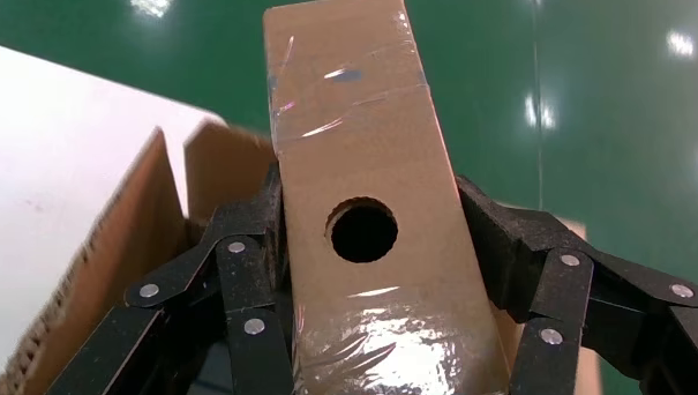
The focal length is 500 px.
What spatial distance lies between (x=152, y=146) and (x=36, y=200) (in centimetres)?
24.1

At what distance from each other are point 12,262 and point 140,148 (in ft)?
0.594

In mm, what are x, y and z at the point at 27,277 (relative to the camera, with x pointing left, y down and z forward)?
(326, 81, 502)

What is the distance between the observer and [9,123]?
58.2 cm

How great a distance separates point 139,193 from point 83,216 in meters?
0.202

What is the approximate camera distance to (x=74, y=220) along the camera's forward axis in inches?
21.23

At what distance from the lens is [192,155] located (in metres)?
0.452

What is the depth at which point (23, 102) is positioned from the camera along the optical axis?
0.599 m

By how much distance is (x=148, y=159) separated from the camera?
1.279 feet

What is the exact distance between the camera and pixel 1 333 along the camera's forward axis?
1.554 feet

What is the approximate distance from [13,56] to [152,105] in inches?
7.72

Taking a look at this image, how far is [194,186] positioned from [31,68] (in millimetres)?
329

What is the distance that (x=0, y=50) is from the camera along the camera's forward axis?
629 mm

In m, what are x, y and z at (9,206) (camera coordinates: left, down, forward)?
(0.369, 0.009, 0.534)

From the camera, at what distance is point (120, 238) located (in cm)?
37.4

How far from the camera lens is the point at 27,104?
59.9 cm

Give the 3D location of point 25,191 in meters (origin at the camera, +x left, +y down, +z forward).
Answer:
(0.358, -0.007, 0.545)
